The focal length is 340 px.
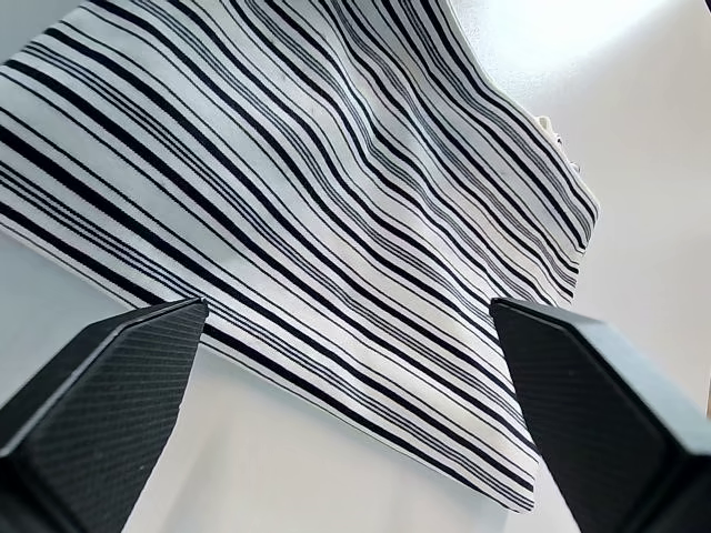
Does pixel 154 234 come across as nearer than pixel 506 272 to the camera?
Yes

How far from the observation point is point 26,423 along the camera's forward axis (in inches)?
1.79

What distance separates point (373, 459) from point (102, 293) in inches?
4.87

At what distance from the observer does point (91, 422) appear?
0.056 m

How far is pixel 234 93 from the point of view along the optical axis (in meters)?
0.133

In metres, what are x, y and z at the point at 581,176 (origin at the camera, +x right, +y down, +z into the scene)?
(0.160, -0.078, 0.238)

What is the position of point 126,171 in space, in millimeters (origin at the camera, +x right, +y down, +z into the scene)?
(-78, -39, 116)

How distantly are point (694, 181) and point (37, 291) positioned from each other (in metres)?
0.507

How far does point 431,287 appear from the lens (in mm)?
169

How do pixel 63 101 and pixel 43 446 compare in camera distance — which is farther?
pixel 63 101

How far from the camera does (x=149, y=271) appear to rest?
0.388 feet

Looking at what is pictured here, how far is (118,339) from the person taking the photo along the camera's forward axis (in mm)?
64

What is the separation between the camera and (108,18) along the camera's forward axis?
11.6 cm

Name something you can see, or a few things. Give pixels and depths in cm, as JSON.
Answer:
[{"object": "striped cloth", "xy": [334, 222], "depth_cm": 15.1}]

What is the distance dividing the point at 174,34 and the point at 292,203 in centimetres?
7.3

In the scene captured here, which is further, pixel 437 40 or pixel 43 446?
pixel 437 40

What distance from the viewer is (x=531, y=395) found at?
3.16 inches

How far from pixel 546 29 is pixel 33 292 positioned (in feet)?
1.075
